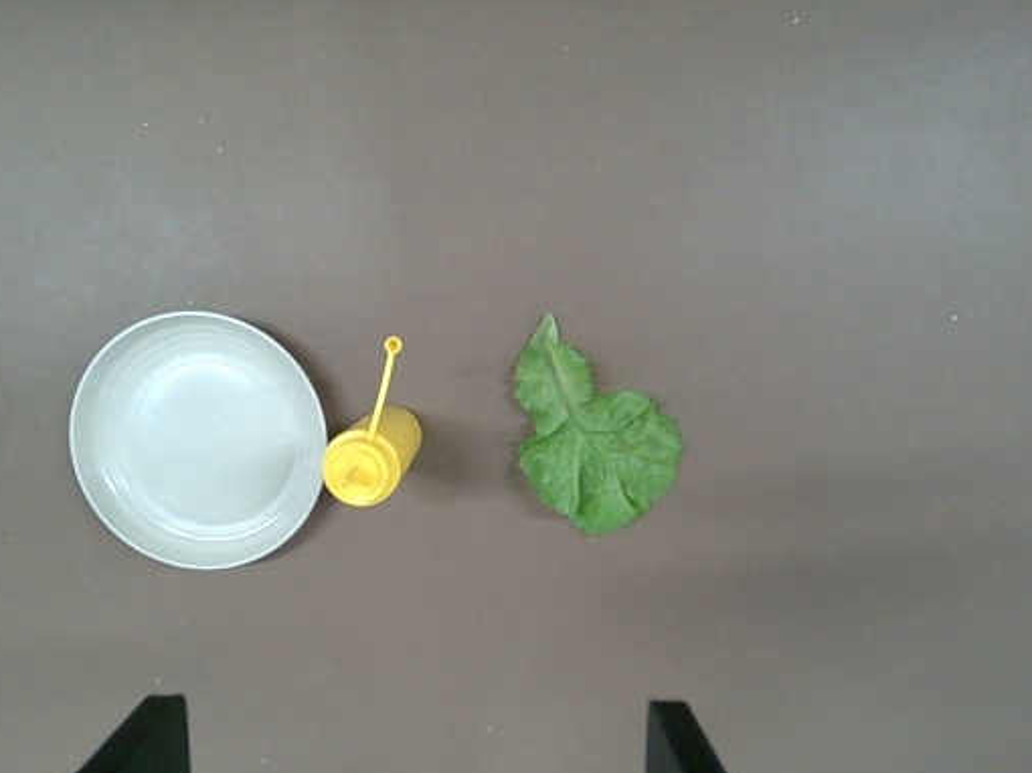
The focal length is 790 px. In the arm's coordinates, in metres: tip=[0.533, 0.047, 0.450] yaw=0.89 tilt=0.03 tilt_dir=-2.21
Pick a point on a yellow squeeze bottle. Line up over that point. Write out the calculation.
Yellow squeeze bottle: pixel (371, 456)
Where the gripper would land: (476, 442)
Error right in the picture ≈ -0.058 m
Error up in the picture ≈ 0.013 m
Picture right, in the arm's axes = (cos(yaw), sin(yaw)) = (cos(0.89), sin(0.89)) = (0.629, 0.777)
Picture up, in the arm's axes = (-sin(yaw), cos(yaw)) = (-0.777, 0.629)
Move = error right × picture right + error up × picture up = -0.058 × (0.629, 0.777) + 0.013 × (-0.777, 0.629) = (-0.047, -0.037) m
New position = tip + move = (0.533, 0.047) + (-0.047, -0.037) = (0.486, 0.010) m
Length of the move = √((-0.047)² + (-0.037)²) = 0.060 m
Already lined up (within 0.02 m)? 0.060 ≥ 0.02, so no
